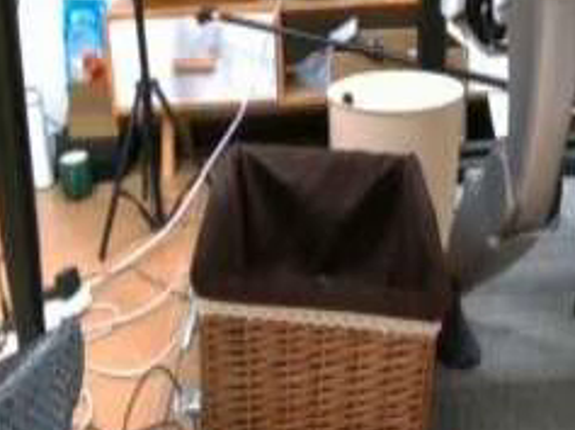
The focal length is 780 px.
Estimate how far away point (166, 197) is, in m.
2.217
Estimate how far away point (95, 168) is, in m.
2.368
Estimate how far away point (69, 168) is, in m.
2.279
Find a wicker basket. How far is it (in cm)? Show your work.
Pixel: (314, 392)
Opposite edges: (201, 382), (431, 405)
Span in the image = sqrt((431 - 201)^2 + (405 - 382)^2) = 231 px
True span: about 29.2 cm
Distance = focal length * true span / span in the image = 780 * 29.2 / 231 = 98.6 cm
